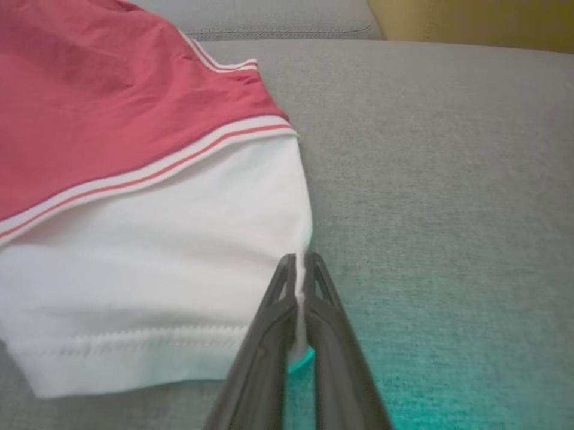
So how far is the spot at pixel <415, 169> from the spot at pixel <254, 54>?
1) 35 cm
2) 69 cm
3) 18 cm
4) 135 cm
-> 3)
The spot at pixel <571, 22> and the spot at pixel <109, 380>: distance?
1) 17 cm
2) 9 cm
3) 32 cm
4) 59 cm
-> 4)
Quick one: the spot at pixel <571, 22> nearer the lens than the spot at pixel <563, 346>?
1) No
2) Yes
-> 1)
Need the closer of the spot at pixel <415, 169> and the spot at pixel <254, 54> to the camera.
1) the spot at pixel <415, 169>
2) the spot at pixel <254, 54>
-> 1)
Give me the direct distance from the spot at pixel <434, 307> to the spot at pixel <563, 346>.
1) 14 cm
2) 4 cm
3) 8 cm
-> 2)
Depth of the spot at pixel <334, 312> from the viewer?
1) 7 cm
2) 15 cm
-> 1)
